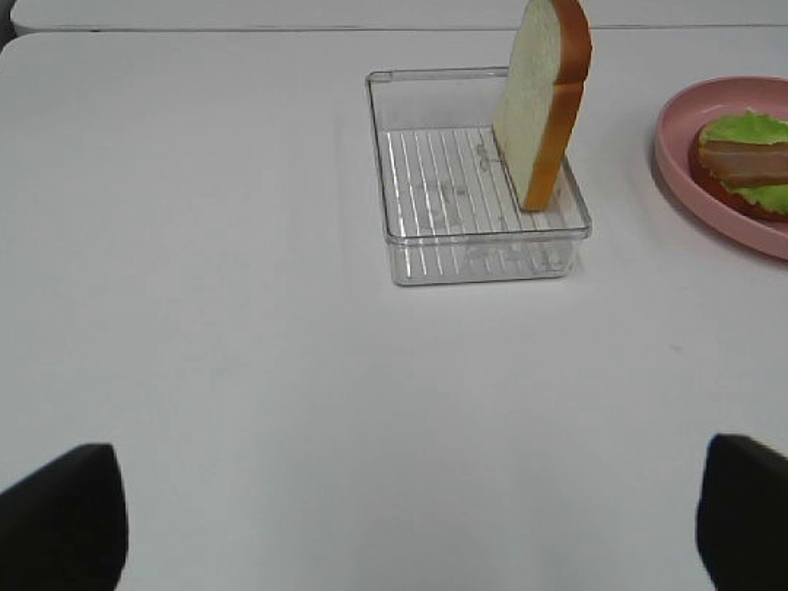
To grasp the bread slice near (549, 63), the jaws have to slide right.
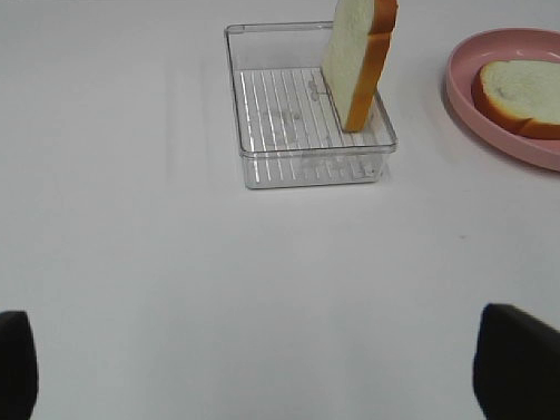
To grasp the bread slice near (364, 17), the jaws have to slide right.
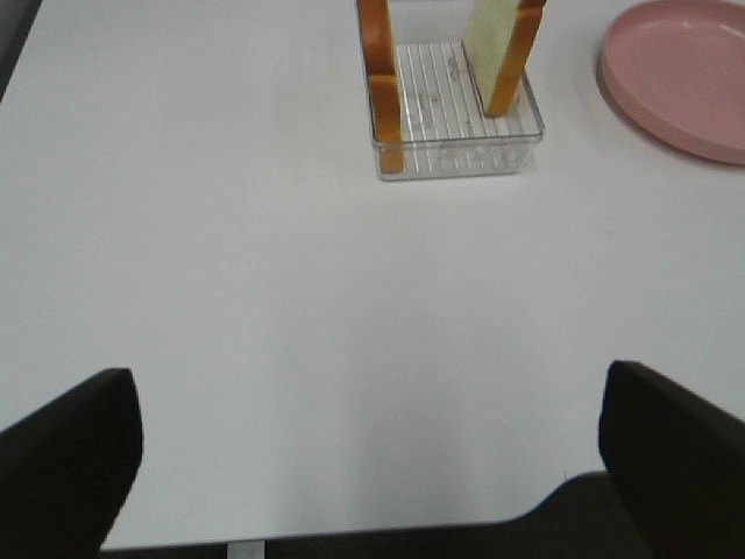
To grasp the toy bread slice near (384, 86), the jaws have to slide right.
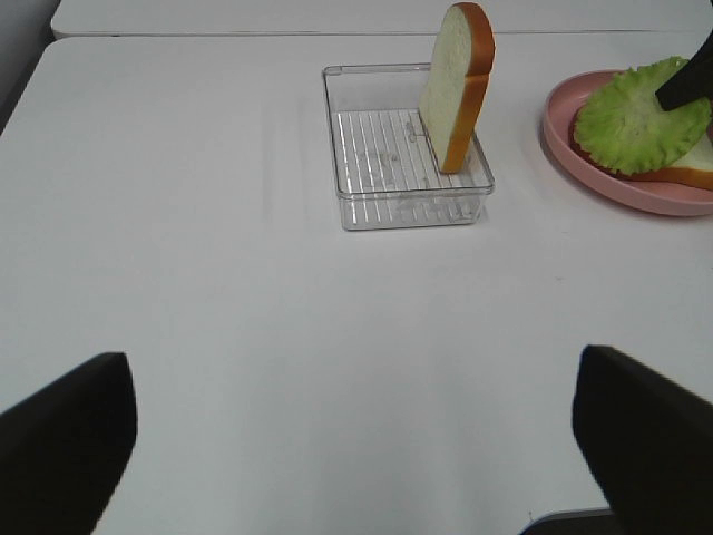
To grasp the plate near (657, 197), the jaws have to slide right.
